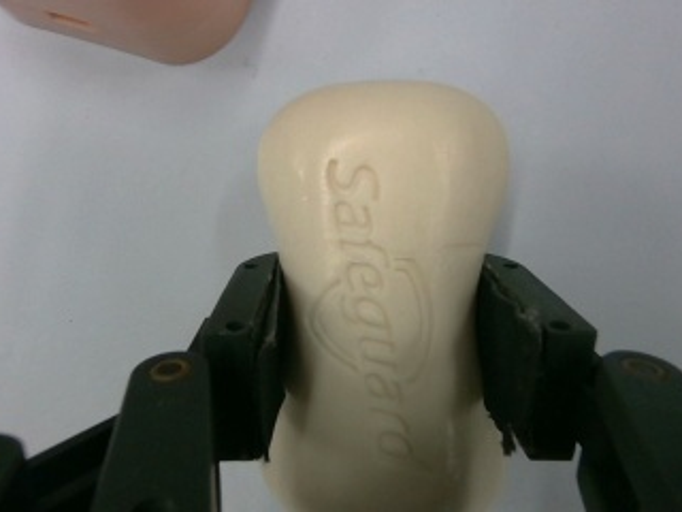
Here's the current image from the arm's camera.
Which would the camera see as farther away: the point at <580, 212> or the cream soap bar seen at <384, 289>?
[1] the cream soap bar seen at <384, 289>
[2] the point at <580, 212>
2
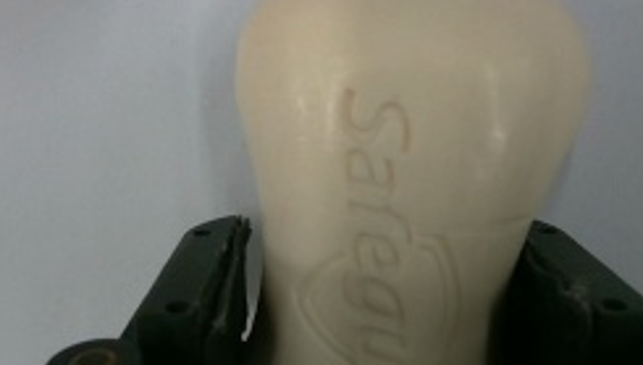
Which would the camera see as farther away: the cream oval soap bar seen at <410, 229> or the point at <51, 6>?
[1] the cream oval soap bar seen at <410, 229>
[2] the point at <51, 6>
2
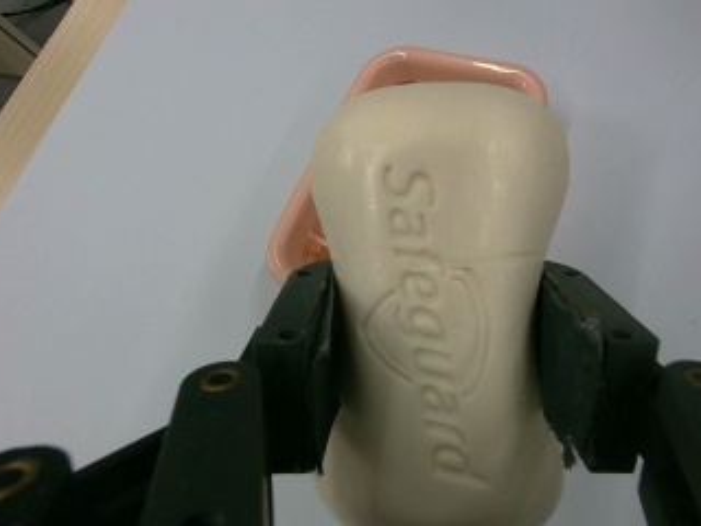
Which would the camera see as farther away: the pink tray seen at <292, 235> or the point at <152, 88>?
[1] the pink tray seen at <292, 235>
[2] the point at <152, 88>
2
